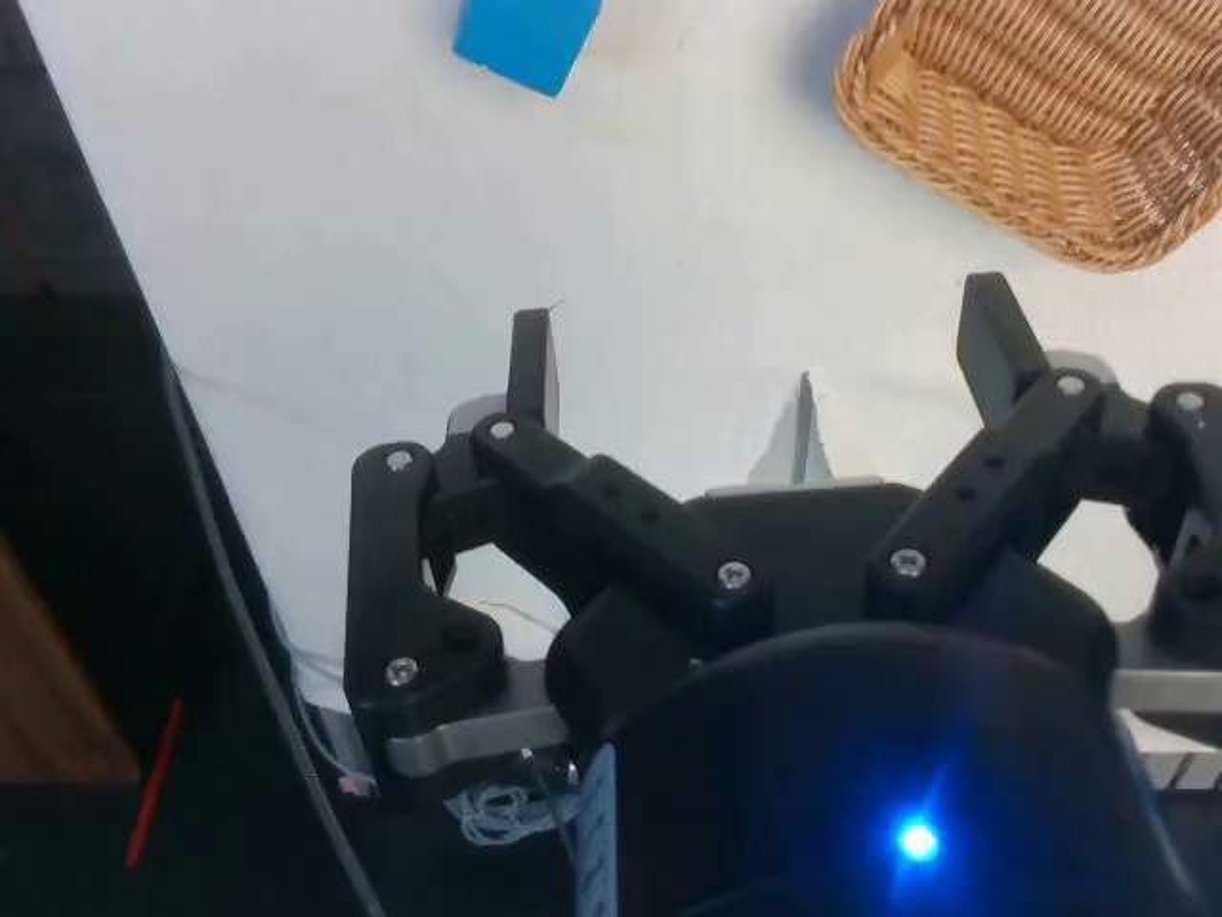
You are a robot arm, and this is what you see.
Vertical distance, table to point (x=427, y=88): 0.0 cm
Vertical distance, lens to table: 52.8 cm
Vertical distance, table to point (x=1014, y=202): 6.0 cm
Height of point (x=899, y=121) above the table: 5.6 cm
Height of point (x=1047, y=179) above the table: 3.6 cm
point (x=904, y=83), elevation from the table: 3.3 cm
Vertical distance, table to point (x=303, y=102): 0.0 cm
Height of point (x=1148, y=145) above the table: 2.1 cm
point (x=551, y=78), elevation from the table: 5.1 cm
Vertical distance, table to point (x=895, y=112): 5.3 cm
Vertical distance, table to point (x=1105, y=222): 4.8 cm
